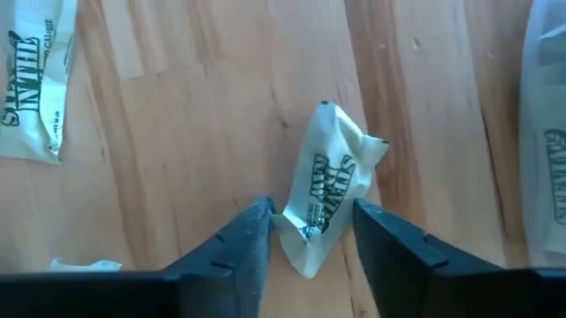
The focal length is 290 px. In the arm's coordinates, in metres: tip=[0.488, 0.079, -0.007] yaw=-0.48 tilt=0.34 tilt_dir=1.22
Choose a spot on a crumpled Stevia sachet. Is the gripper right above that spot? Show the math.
Crumpled Stevia sachet: pixel (329, 185)
Spot straight below the gripper: (314, 208)
Error right in the picture ~ 0.004 m
Error up in the picture ~ 0.010 m
Picture right, in the arm's axes = (cos(yaw), sin(yaw)) = (cos(-0.48), sin(-0.48)) = (0.887, -0.462)
Picture up, in the arm's axes = (-sin(yaw), cos(yaw)) = (0.462, 0.887)
Move = error right * picture right + error up * picture up = 0.004 * (0.887, -0.462) + 0.010 * (0.462, 0.887) = (0.008, 0.007) m
Goal = tip + move = (0.488, 0.079) + (0.008, 0.007) = (0.496, 0.086) m
Length of the move = sqrt(0.008**2 + 0.007**2) = 0.011 m
Lined up (within 0.02 m)? 0.011 < 0.02, so yes
